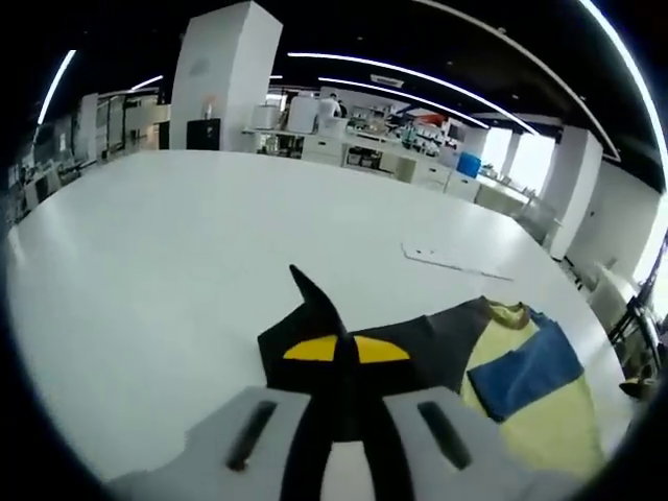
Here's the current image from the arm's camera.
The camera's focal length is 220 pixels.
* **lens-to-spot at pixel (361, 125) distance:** 18 ft
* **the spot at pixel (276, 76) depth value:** 15 ft
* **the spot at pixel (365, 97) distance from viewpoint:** 17 ft
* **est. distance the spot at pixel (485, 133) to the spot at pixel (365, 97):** 12 ft
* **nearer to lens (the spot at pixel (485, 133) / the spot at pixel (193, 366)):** The spot at pixel (193, 366)
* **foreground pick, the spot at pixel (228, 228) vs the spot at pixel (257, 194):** The spot at pixel (228, 228)
